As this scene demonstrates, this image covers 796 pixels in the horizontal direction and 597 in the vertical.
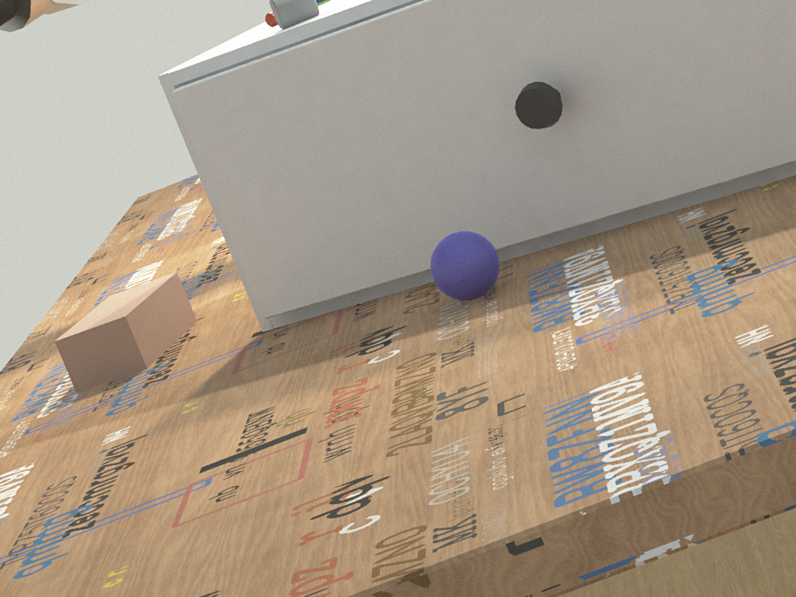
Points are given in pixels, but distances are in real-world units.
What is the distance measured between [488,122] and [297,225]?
0.153m

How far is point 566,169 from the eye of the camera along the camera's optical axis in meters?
1.651

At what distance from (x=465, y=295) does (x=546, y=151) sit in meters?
0.109

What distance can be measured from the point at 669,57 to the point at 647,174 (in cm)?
7.2

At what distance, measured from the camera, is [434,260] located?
63.20 inches

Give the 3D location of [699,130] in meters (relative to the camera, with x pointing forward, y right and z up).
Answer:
(1.606, 0.172, 0.096)

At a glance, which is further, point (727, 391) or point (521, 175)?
point (521, 175)

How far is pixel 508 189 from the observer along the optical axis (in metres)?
1.672

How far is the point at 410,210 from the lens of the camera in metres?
1.706

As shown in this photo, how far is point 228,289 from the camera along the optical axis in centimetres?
203.9

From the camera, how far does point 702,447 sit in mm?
1108

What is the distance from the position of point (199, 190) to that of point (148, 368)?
96.8 centimetres

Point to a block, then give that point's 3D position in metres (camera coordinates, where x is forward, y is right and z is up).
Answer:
(126, 332), at (1.830, -0.176, -0.022)

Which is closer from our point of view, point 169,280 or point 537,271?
point 537,271

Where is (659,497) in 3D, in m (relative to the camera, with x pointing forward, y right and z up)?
(1.086, 0.101, -0.077)

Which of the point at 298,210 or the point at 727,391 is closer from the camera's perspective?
the point at 727,391

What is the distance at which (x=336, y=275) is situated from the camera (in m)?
1.744

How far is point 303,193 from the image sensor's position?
1735 mm
